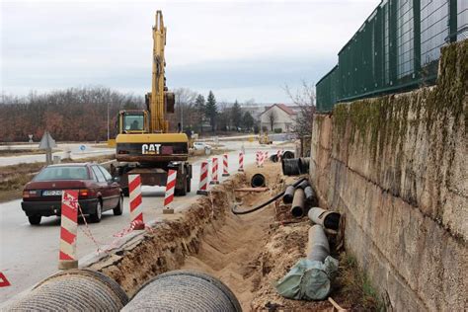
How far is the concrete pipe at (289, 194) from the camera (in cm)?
1491.4
